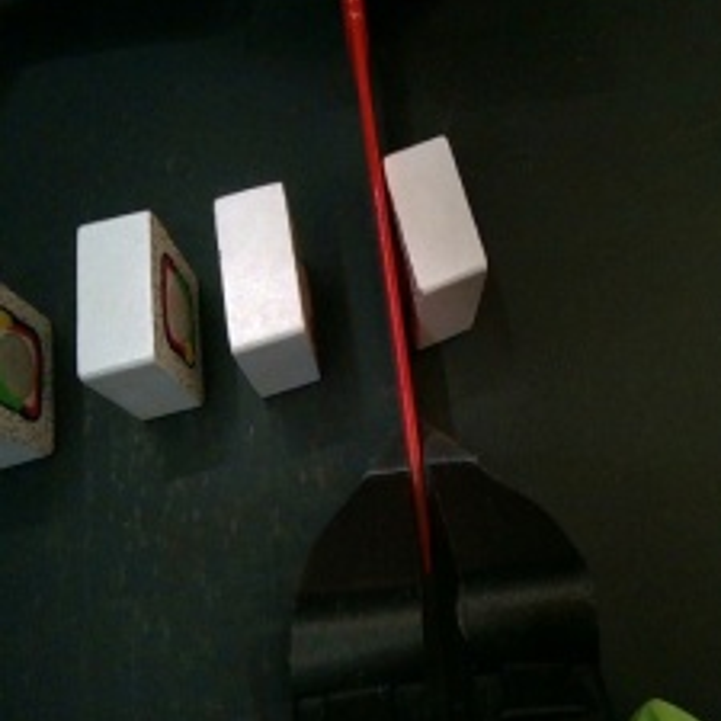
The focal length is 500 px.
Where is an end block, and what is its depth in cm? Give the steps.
Position in the image: (434, 238)
Edge pixels: (402, 247), (474, 233)
Span in pixels = √((474 - 402)² + (247 - 233)²) = 73 px
Physical span ≈ 2.1 cm
Depth = focal length × physical span / span in pixels = 500 × 2.1 / 73 = 14.4 cm
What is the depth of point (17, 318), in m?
0.161
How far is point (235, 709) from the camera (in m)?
0.150
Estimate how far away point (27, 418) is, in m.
0.159
